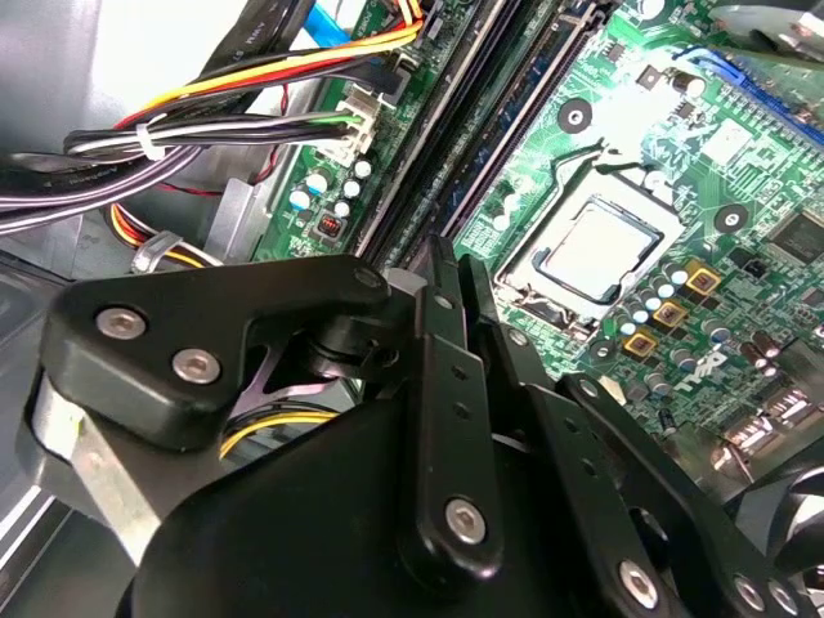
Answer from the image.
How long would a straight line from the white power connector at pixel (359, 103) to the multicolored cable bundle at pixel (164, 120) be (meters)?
About 0.060 meters.
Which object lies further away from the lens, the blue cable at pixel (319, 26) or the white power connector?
The white power connector.
